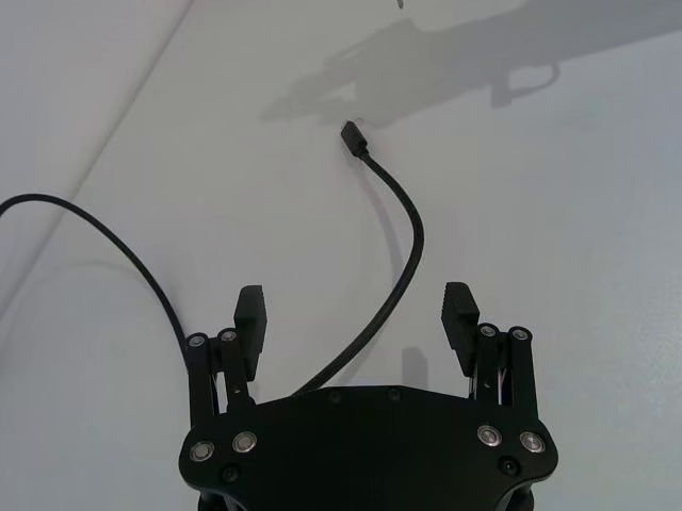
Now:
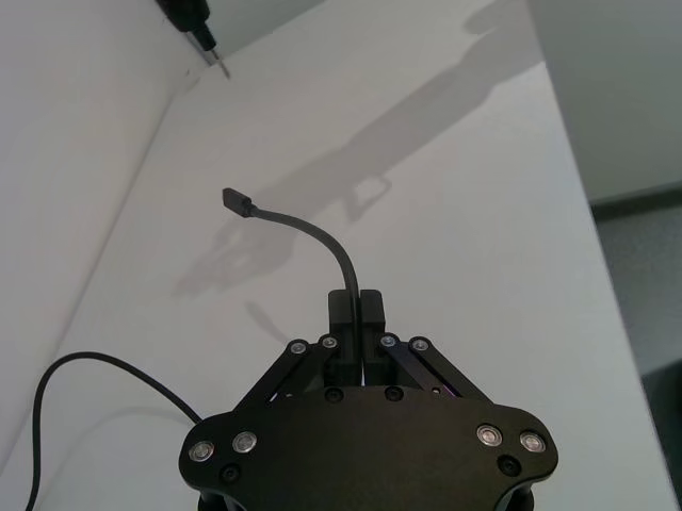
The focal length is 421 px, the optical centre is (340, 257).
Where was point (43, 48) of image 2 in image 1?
out of view
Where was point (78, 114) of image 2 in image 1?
out of view
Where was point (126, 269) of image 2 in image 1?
[184, 103]
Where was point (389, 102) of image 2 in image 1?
out of view
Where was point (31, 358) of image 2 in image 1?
[71, 175]
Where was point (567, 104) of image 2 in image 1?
out of view
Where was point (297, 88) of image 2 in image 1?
out of view
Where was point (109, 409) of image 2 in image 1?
[153, 256]
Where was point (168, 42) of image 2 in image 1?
out of view
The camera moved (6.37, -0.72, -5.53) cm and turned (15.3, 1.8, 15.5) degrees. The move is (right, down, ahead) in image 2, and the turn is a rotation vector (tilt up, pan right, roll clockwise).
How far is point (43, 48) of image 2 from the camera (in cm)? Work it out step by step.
Same point in image 1: out of view, so can't triangulate
Depth by eye ≈ 60.3 cm
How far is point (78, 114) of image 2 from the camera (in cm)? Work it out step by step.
Same point in image 1: out of view, so can't triangulate
Depth by eye ≈ 63.8 cm
